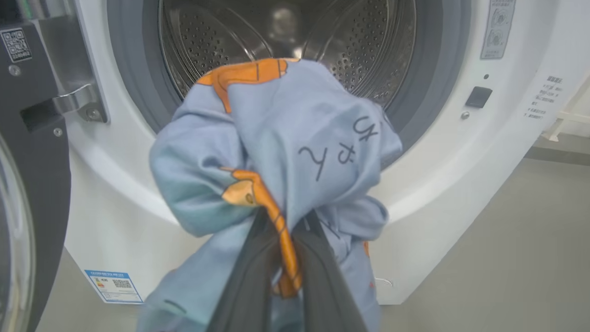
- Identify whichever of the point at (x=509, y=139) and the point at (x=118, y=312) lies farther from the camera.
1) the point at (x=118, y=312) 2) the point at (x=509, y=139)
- 1
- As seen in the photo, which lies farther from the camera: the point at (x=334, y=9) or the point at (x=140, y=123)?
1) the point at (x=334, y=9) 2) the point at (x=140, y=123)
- 1
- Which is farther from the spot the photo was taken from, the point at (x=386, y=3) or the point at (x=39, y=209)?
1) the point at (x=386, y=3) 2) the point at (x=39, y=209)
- 1
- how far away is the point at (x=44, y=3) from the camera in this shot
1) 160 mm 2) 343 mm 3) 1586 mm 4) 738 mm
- 1
